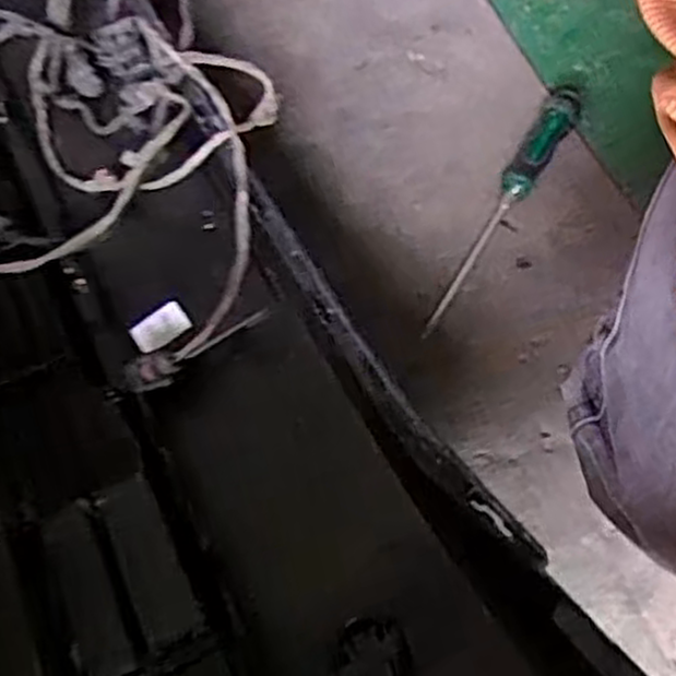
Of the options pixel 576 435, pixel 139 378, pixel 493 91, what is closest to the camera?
pixel 576 435

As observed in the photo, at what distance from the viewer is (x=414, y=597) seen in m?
0.58

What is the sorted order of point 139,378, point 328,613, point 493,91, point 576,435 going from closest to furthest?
1. point 576,435
2. point 328,613
3. point 139,378
4. point 493,91

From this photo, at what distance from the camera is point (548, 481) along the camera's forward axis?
2.117 ft

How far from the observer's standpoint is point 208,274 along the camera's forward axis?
0.79 m

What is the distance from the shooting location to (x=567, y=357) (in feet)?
2.21

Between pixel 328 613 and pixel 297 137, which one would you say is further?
pixel 297 137

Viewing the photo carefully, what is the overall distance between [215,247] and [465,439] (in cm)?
28.8

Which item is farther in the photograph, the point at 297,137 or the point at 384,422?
the point at 297,137

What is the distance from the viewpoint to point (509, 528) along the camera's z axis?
1.657ft

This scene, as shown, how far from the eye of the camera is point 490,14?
2.646ft

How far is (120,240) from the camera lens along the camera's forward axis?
764 mm

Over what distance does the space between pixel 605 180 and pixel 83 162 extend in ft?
1.55

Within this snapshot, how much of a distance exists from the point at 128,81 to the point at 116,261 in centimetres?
17.2

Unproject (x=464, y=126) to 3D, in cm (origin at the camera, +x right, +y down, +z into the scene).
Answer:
(11.8, -19.9, 76.9)

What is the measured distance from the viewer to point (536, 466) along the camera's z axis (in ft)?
2.13

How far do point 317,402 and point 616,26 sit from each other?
47.3 centimetres

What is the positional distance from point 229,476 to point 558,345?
0.885ft

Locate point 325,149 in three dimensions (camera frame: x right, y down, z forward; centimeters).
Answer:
(-1.1, -17.5, 77.6)

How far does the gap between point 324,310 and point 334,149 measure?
0.20 metres

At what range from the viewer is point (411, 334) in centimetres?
69.2

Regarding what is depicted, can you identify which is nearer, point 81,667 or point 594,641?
point 594,641

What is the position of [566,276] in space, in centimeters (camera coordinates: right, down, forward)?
(19.5, -5.1, 69.9)
